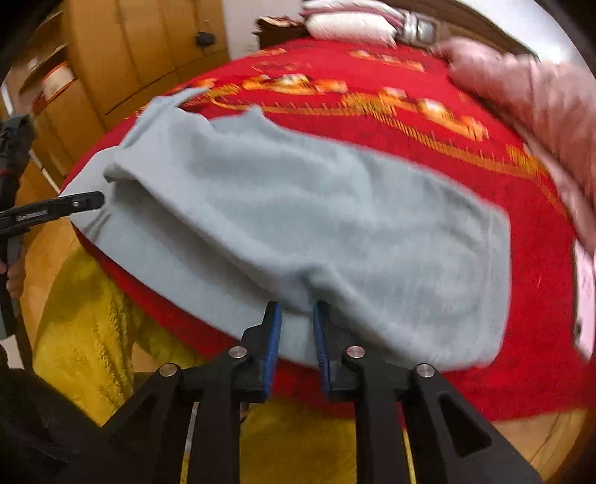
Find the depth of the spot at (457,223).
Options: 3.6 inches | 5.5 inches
5.5 inches
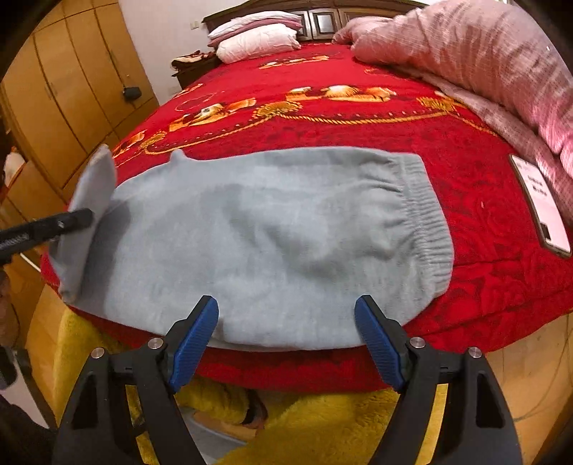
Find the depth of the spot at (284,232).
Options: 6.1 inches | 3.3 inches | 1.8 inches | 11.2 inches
6.1 inches
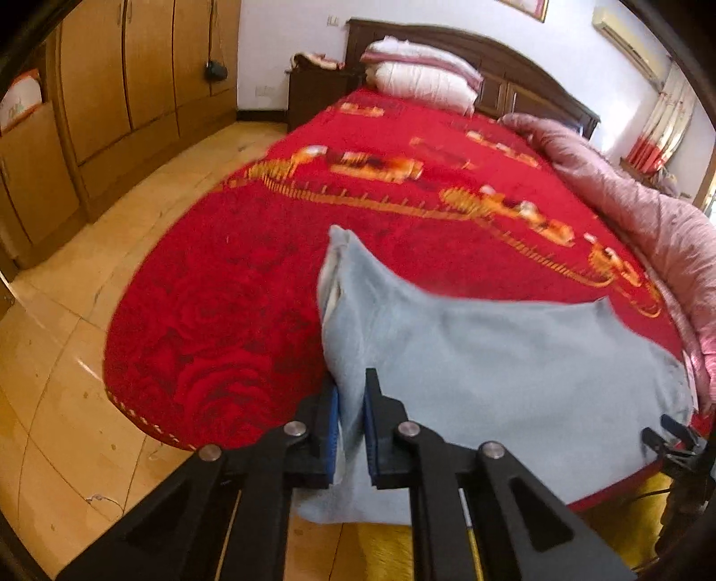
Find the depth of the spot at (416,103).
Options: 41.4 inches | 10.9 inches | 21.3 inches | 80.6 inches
41.4 inches
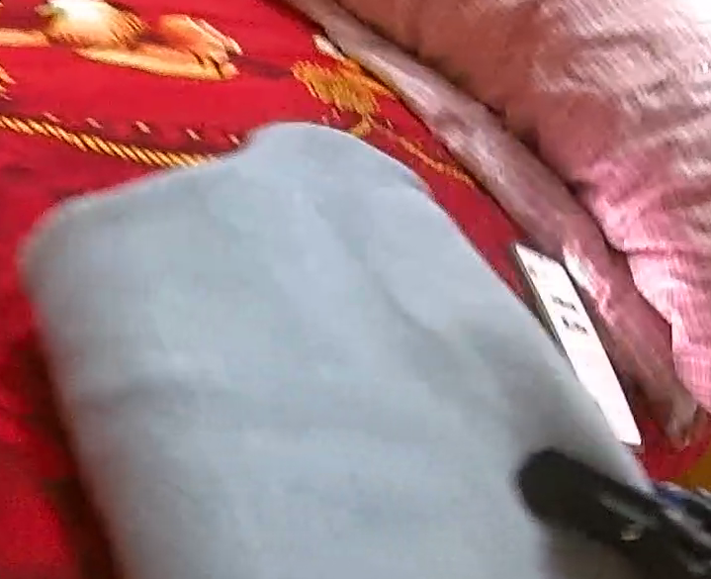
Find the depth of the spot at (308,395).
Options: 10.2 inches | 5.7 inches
5.7 inches
